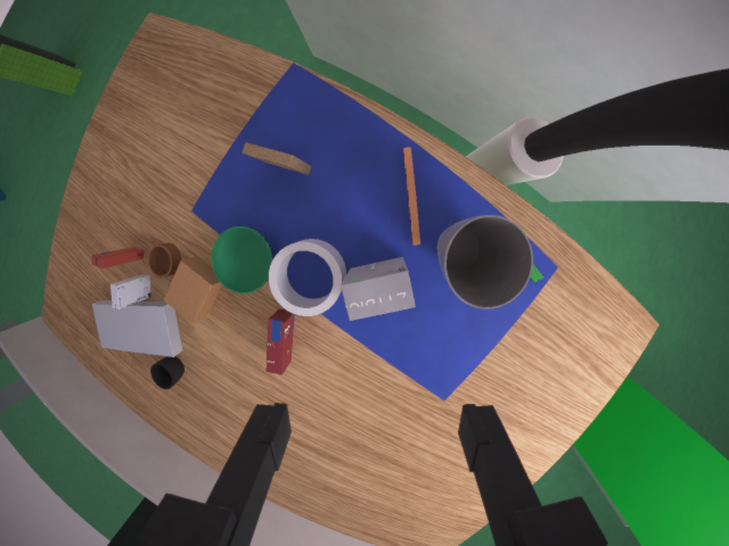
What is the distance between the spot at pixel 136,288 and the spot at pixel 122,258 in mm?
Around 55 millimeters
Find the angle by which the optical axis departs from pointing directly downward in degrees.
Around 11°
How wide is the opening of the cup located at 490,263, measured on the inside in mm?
Around 89 millimeters
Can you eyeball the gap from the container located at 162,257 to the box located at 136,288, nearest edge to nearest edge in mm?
Around 29 millimeters
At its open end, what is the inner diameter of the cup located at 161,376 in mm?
Around 46 millimeters
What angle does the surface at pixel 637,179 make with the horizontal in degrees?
Around 90°
